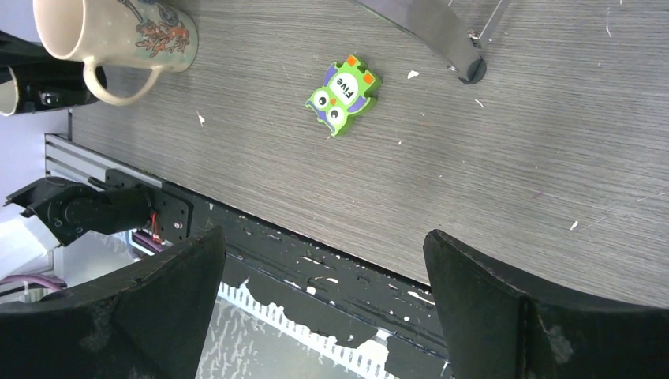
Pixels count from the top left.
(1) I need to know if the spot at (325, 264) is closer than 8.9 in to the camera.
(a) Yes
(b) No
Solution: (b)
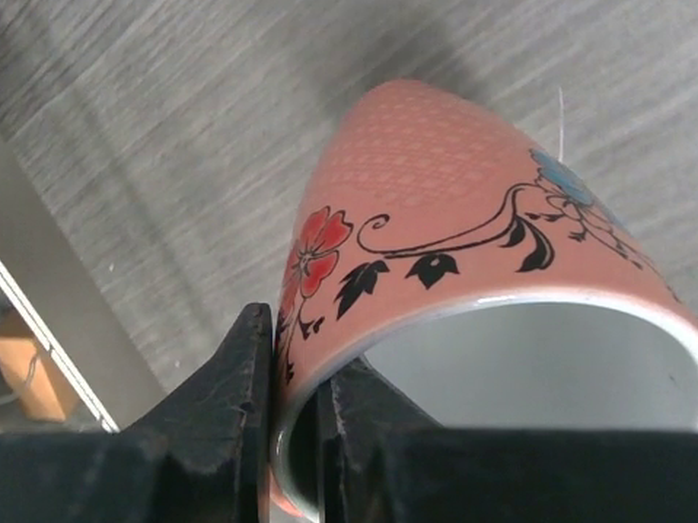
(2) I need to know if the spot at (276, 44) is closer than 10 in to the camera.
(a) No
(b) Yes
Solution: (b)
